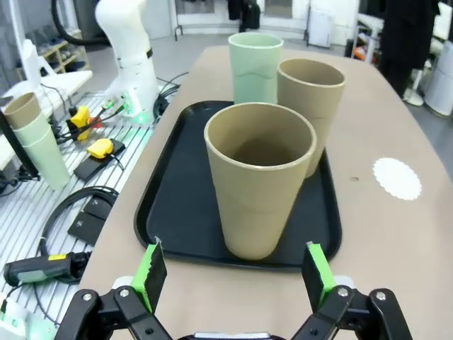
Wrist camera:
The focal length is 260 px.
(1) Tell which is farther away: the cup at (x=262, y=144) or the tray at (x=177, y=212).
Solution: The tray.
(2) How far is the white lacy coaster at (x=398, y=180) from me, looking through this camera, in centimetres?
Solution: 36.8 centimetres or so.
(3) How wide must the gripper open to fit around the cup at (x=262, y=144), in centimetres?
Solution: That'd be about 7.4 centimetres.
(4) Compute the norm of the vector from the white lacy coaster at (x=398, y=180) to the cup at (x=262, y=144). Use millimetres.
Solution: Looks like 285 millimetres.
